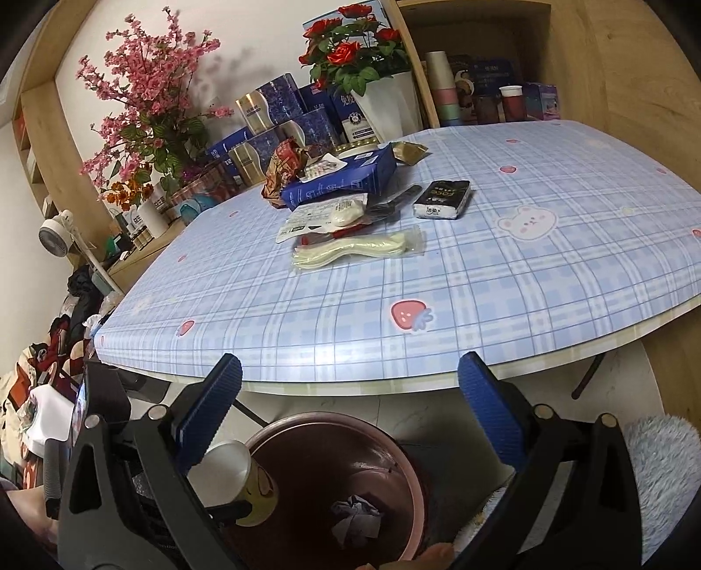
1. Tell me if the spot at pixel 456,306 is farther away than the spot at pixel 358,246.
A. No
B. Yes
A
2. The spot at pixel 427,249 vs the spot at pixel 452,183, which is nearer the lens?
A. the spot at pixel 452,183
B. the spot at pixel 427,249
B
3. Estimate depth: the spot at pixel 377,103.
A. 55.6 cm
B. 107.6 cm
A
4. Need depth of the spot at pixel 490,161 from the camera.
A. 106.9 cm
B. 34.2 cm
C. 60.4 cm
B
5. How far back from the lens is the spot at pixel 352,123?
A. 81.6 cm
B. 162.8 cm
A
